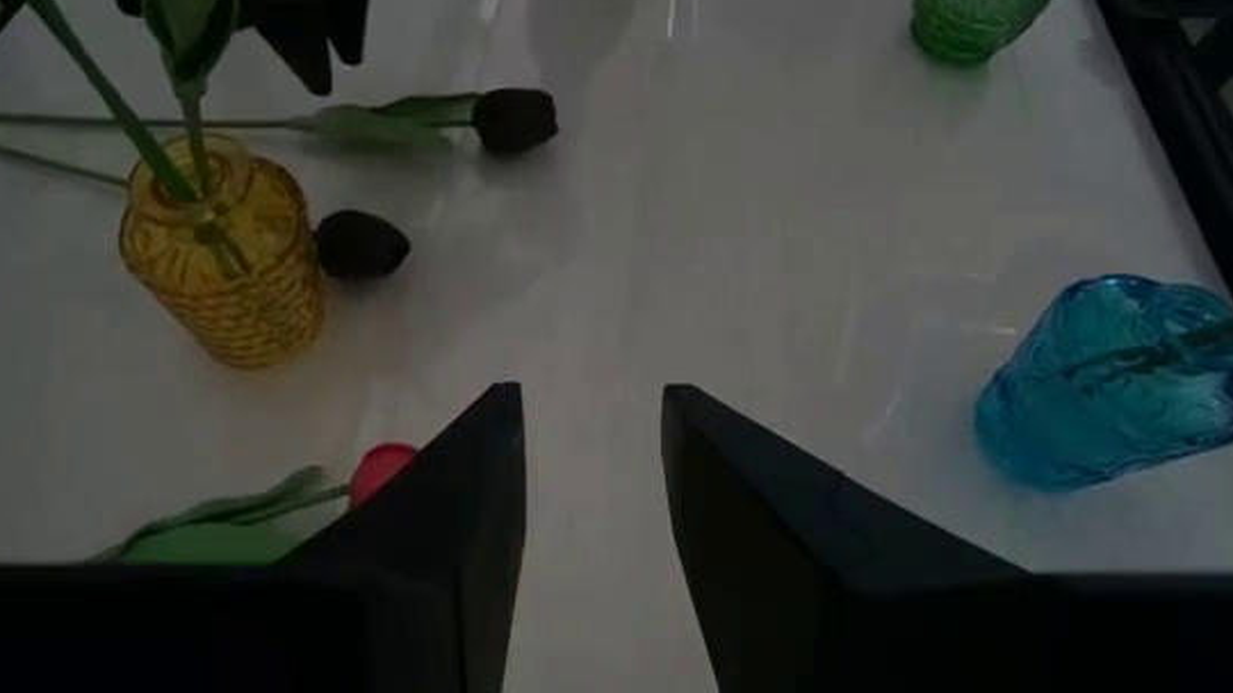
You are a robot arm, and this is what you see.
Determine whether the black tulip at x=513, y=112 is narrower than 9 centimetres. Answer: yep
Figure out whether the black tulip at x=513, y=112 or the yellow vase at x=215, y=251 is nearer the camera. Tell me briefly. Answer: It looks like the yellow vase is nearer.
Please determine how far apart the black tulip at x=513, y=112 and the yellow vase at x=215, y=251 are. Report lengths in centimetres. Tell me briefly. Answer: Approximately 18.2 centimetres.
